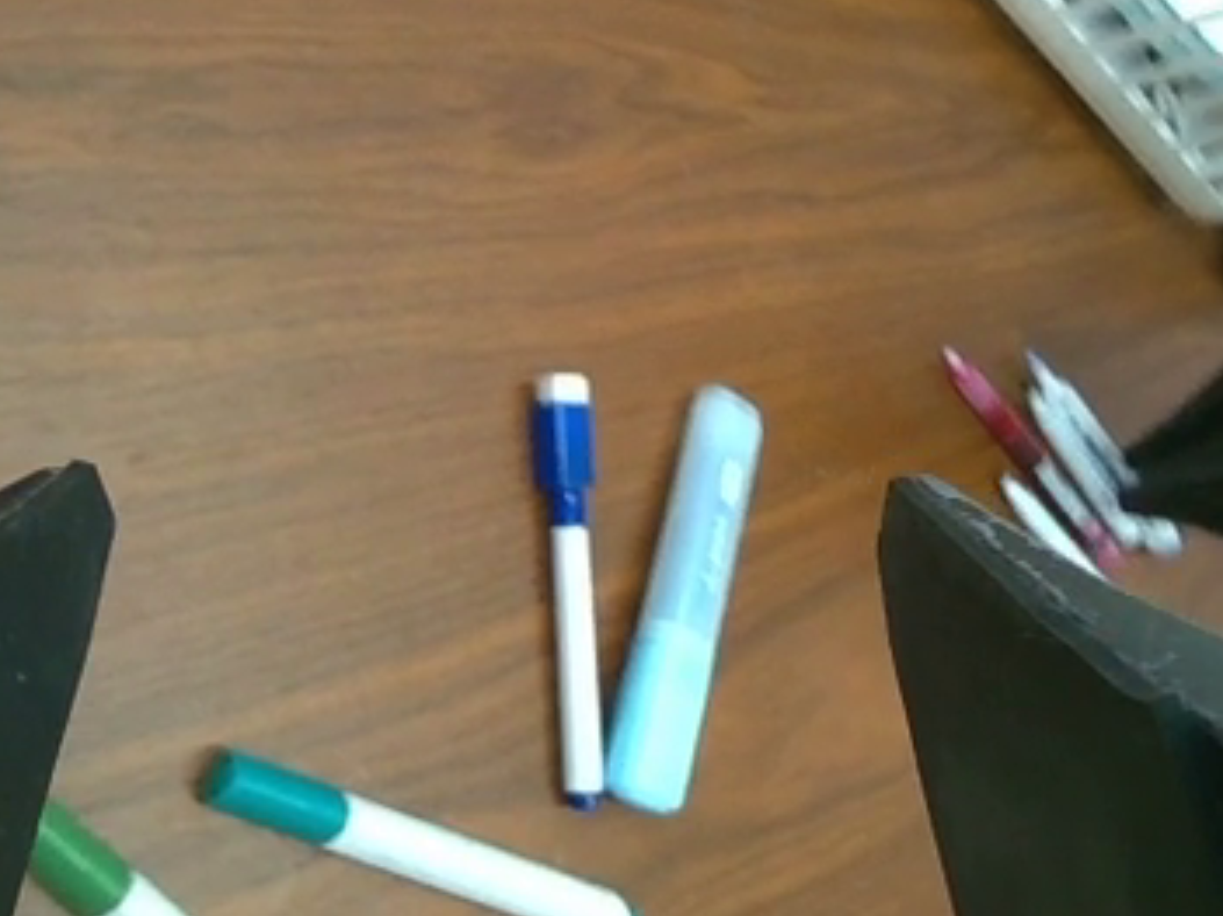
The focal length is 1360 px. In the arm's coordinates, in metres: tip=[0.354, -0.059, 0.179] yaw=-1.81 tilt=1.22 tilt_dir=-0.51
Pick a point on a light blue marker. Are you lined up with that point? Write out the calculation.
Light blue marker: at (691, 576)
Spot straight below the gripper: (23, 580)
Offset right in the image ≈ 0.174 m
Offset up in the image ≈ 0.008 m
Image right, in the arm's axes = (cos(yaw), sin(yaw)) = (cos(-1.81), sin(-1.81)) = (-0.237, -0.972)
Image up, in the arm's axes = (-sin(yaw), cos(yaw)) = (0.972, -0.237)
Move = offset right × image right + offset up × image up = 0.174 × (-0.237, -0.972) + 0.008 × (0.972, -0.237) = (-0.033, -0.171) m
Goal = tip + move = (0.354, -0.059) + (-0.033, -0.171) = (0.321, -0.230) m
Length of the move = √((-0.033)² + (-0.171)²) = 0.174 m
Lined up (within 0.02 m)? 0.174 ≥ 0.02, so no
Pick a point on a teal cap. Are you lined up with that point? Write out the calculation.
Teal cap: at (242, 785)
Spot straight below the gripper: (23, 580)
Offset right in the image ≈ 0.048 m
Offset up in the image ≈ -0.041 m
Image right, in the arm's axes = (cos(yaw), sin(yaw)) = (cos(-1.81), sin(-1.81)) = (-0.237, -0.972)
Image up, in the arm's axes = (-sin(yaw), cos(yaw)) = (0.972, -0.237)
Move = offset right × image right + offset up × image up = 0.048 × (-0.237, -0.972) + (-0.041) × (0.972, -0.237) = (-0.051, -0.037) m
Goal = tip + move = (0.354, -0.059) + (-0.051, -0.037) = (0.303, -0.096) m
Length of the move = √((-0.051)² + (-0.037)²) = 0.063 m
Lined up (within 0.02 m)? 0.063 ≥ 0.02, so no
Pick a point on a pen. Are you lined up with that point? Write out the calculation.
Pen: at (559, 398)
Spot straight below the gripper: (23, 580)
Offset right in the image ≈ 0.130 m
Offset up in the image ≈ 0.053 m
Image right, in the arm's axes = (cos(yaw), sin(yaw)) = (cos(-1.81), sin(-1.81)) = (-0.237, -0.972)
Image up, in the arm's axes = (-sin(yaw), cos(yaw)) = (0.972, -0.237)
Move = offset right × image right + offset up × image up = 0.130 × (-0.237, -0.972) + 0.053 × (0.972, -0.237) = (0.021, -0.139) m
Goal = tip + move = (0.354, -0.059) + (0.021, -0.139) = (0.375, -0.198) m
Length of the move = √(0.021² + (-0.139)²) = 0.141 m
Lined up (within 0.02 m)? 0.141 ≥ 0.02, so no
